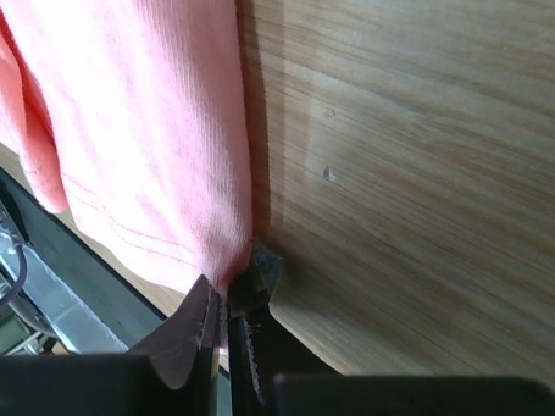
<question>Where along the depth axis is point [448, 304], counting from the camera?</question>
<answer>Approximately 9.0 centimeters</answer>
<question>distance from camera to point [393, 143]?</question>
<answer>Approximately 7.9 centimeters</answer>
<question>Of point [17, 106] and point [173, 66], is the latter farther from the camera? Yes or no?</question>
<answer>No</answer>
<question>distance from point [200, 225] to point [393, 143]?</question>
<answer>Approximately 5.4 centimeters</answer>
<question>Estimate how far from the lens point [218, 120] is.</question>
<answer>Approximately 9.6 centimeters</answer>
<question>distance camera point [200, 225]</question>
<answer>Approximately 11.5 centimeters</answer>
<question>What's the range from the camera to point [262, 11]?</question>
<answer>Approximately 8.2 centimeters</answer>
